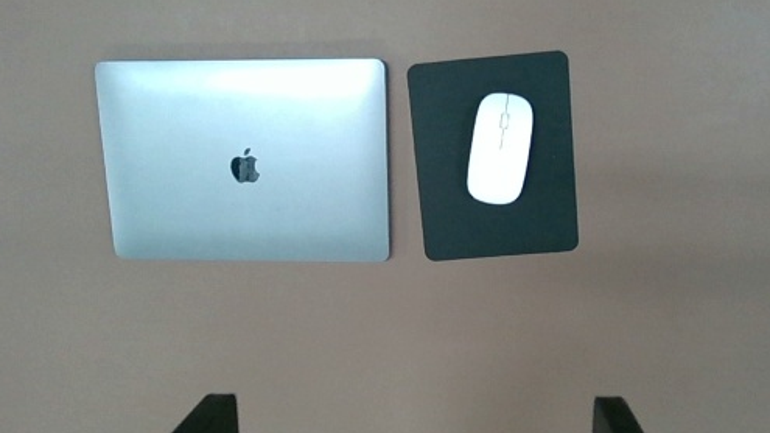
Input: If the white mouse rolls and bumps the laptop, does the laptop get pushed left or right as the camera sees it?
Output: left
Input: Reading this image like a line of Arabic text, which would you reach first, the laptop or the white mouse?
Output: the white mouse
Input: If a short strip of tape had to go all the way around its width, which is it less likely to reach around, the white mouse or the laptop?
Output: the laptop
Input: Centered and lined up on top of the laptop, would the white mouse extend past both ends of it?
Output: no
